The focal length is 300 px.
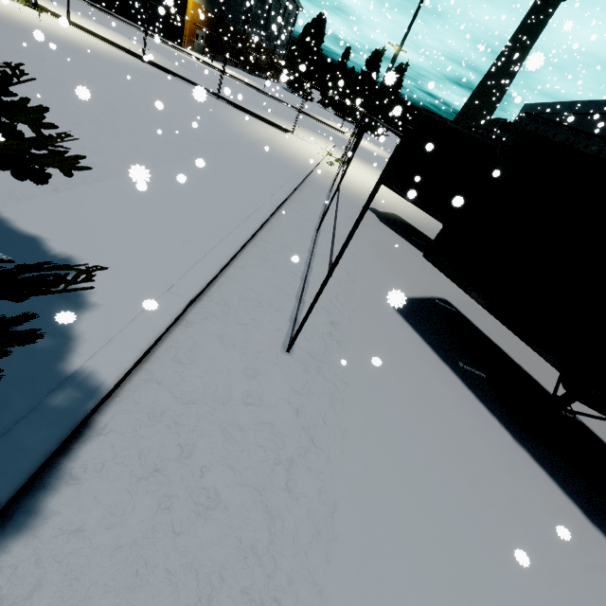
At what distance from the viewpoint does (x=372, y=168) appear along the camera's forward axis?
24688mm

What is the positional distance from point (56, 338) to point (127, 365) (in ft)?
2.43

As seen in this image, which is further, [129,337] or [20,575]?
[129,337]

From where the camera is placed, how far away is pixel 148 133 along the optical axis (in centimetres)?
927

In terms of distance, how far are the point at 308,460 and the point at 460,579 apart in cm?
191

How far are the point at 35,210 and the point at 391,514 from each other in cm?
615

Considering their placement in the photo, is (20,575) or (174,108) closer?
(20,575)

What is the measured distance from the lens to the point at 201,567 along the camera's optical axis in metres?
2.30

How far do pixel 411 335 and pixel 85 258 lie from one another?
19.3ft

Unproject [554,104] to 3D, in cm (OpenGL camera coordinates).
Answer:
(2497, 1970, -3009)

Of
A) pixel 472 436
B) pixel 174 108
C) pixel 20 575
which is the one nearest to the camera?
pixel 20 575

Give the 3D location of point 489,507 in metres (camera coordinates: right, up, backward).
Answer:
(2.38, -2.63, -3.88)

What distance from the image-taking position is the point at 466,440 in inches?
183

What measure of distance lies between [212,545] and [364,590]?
1.43 metres

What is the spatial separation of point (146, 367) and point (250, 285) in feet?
7.76

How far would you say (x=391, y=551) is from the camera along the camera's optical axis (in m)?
3.02

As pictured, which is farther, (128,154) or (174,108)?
(174,108)

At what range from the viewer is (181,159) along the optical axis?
8.72 metres

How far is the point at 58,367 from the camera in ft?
9.30

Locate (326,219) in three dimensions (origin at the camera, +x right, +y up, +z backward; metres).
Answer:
(0.75, 2.70, -9.76)

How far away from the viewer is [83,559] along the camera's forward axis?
6.85ft

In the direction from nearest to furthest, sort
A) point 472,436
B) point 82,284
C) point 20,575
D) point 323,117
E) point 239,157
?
point 20,575, point 82,284, point 472,436, point 239,157, point 323,117

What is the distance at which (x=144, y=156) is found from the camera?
782 cm
